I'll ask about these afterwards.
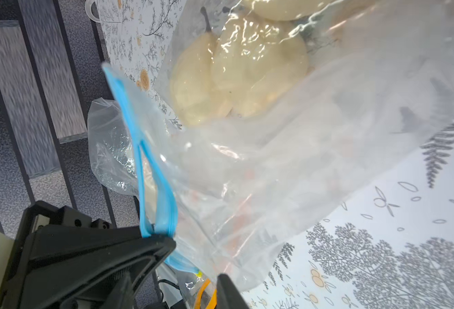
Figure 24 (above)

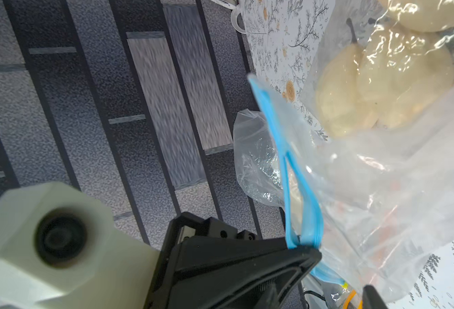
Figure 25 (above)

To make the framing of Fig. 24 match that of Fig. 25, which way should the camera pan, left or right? left
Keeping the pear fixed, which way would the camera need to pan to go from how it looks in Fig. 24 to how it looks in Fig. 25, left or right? left
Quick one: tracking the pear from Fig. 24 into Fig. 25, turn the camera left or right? right
